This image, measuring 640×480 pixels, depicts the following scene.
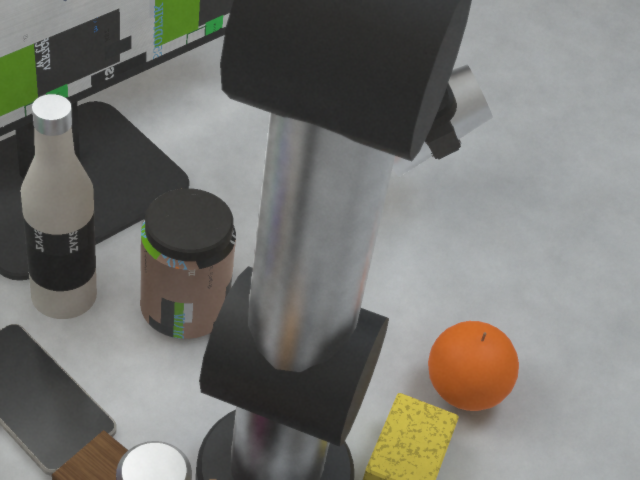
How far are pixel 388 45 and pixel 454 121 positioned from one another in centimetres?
53.1

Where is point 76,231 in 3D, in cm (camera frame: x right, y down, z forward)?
(-20.6, -0.7, 98.7)

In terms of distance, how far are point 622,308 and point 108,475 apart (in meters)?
0.541

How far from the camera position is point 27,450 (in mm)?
962

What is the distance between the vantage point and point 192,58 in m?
1.336

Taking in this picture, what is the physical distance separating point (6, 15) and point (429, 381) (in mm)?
491

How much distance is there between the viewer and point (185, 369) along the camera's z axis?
104.4 centimetres

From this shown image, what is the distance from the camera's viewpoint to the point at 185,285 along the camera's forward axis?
1.004 metres

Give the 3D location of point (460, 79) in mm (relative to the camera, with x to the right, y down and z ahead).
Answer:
(132, -151, 1098)

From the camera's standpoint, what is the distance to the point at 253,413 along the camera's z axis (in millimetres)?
846

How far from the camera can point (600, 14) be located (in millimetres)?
1492

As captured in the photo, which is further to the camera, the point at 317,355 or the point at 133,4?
the point at 133,4

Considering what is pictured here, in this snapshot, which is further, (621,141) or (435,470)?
(621,141)

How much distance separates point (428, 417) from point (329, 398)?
0.748 ft

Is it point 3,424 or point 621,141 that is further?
point 621,141

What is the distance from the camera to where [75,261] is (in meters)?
1.013

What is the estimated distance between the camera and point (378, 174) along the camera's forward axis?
0.665 m
